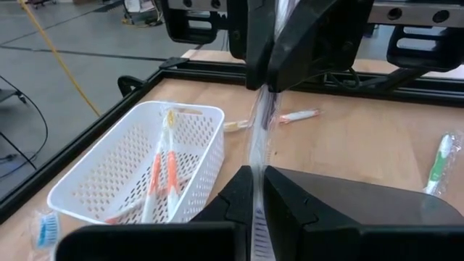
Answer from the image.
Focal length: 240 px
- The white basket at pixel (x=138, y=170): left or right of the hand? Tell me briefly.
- I'd say left.
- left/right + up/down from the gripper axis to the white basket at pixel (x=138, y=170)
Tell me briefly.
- It's 15.9 centimetres left and 12.4 centimetres down.
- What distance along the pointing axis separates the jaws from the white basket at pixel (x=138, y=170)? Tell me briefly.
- Looks like 22.5 centimetres.
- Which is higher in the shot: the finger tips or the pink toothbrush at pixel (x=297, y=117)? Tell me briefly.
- In the shot, the pink toothbrush at pixel (x=297, y=117) appears higher than the finger tips.
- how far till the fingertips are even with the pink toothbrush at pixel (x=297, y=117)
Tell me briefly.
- 31.1 centimetres from the fingertips.
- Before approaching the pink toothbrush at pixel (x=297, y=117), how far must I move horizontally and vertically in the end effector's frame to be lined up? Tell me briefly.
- Move the gripper 10.3 centimetres right and 6.2 centimetres down.
